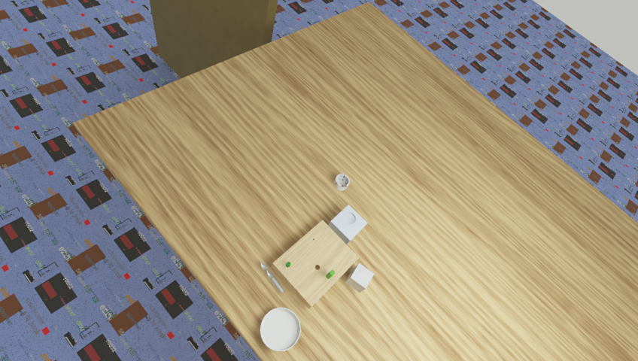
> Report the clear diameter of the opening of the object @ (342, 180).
3.3cm
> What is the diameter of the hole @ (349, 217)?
3.2cm
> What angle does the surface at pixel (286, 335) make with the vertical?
90°
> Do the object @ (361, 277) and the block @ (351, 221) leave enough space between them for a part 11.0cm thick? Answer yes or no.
no
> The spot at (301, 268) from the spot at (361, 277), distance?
13.6cm
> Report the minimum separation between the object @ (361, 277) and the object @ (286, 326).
14.0cm
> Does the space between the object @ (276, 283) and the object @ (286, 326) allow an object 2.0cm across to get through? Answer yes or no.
yes
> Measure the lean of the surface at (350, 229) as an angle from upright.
90°
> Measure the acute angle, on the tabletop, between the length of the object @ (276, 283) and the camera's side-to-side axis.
49°
